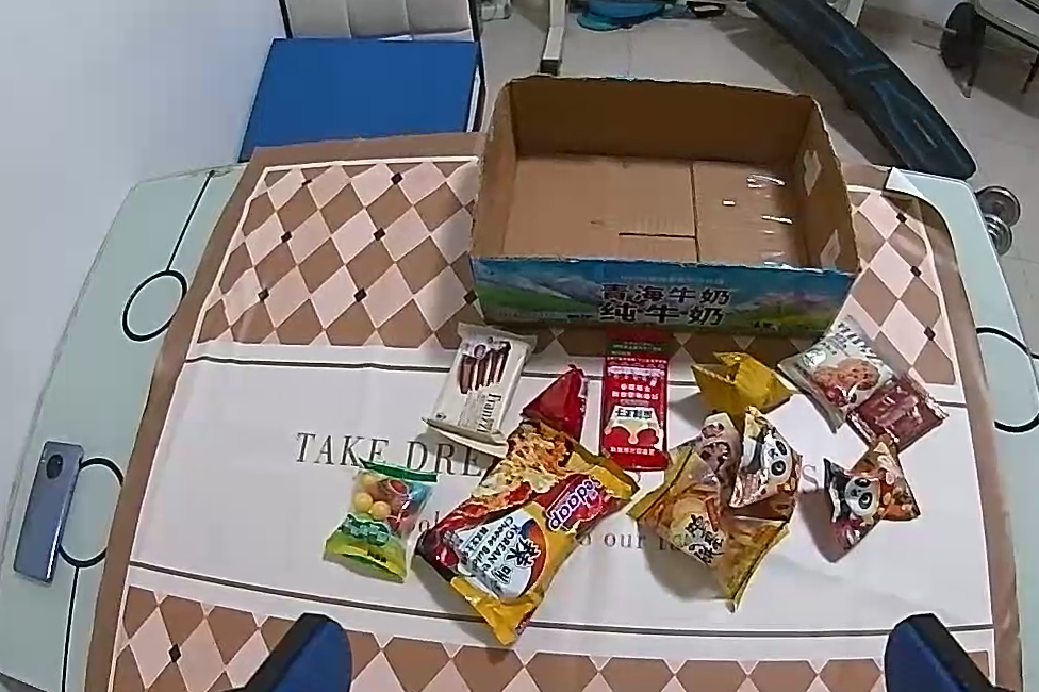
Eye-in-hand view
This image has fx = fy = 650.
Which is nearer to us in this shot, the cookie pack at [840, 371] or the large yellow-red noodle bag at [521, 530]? The large yellow-red noodle bag.
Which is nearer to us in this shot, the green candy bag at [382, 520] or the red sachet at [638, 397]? The green candy bag.
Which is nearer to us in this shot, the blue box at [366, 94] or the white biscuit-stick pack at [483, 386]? The white biscuit-stick pack.
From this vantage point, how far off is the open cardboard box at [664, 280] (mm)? 532 millimeters.
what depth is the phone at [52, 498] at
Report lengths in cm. 50.6 centimeters.
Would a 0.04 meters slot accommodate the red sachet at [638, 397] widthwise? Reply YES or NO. NO.
